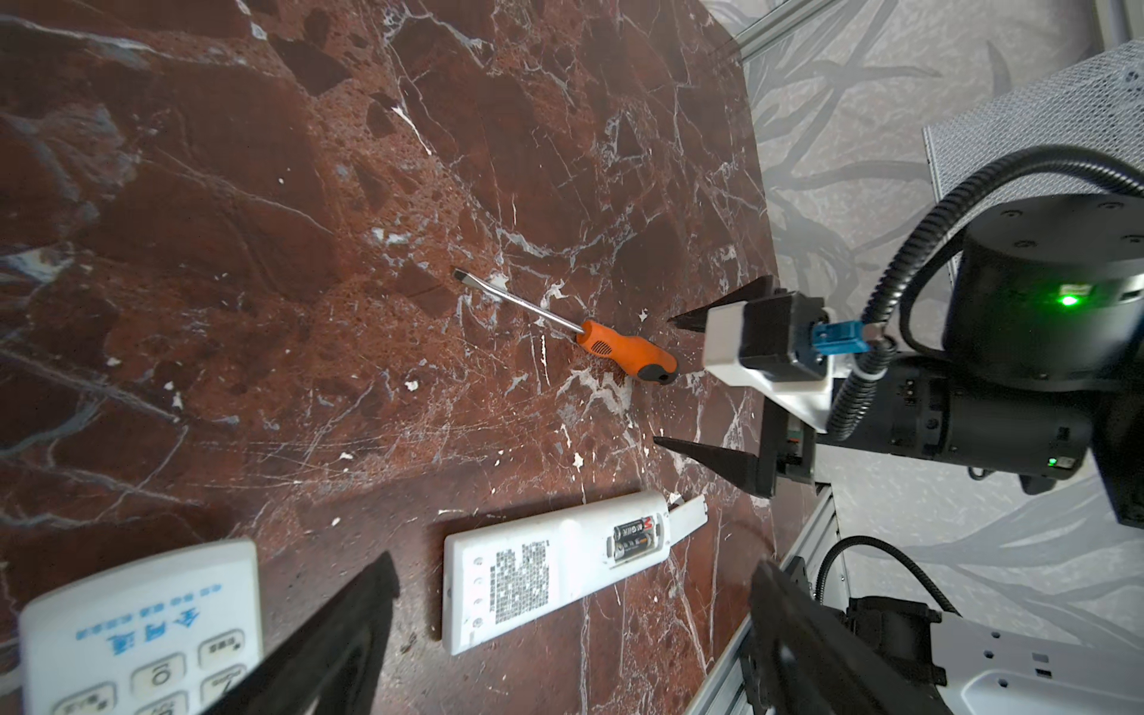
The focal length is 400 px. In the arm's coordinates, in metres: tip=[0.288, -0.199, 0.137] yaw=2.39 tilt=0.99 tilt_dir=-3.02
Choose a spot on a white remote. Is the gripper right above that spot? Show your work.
White remote: pixel (522, 567)
Spot straight below the gripper: (368, 526)
Error right in the picture: about 0.076 m
Error up in the picture: about -0.025 m
Picture right, in the arm's axes = (cos(yaw), sin(yaw)) = (cos(2.39), sin(2.39)) = (-0.731, 0.683)
Picture up, in the arm's axes = (-sin(yaw), cos(yaw)) = (-0.683, -0.731)
Move = error right * picture right + error up * picture up = 0.076 * (-0.731, 0.683) + (-0.025) * (-0.683, -0.731) = (-0.038, 0.070) m
New position = tip + move = (0.288, -0.199) + (-0.038, 0.070) = (0.250, -0.129) m
Distance to move = sqrt((-0.038)^2 + 0.070^2) = 0.080 m
Lined up (within 0.02 m)? 0.080 >= 0.02, so no
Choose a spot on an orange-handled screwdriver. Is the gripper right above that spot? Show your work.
Orange-handled screwdriver: pixel (649, 363)
Spot straight below the gripper: (368, 526)
Error right in the picture: about 0.184 m
Error up in the picture: about 0.094 m
Picture right, in the arm's axes = (cos(yaw), sin(yaw)) = (cos(2.39), sin(2.39)) = (-0.731, 0.683)
Picture up, in the arm's axes = (-sin(yaw), cos(yaw)) = (-0.683, -0.731)
Move = error right * picture right + error up * picture up = 0.184 * (-0.731, 0.683) + 0.094 * (-0.683, -0.731) = (-0.199, 0.057) m
New position = tip + move = (0.288, -0.199) + (-0.199, 0.057) = (0.089, -0.142) m
Distance to move = sqrt((-0.199)^2 + 0.057^2) = 0.207 m
Lined up (within 0.02 m)? 0.207 >= 0.02, so no
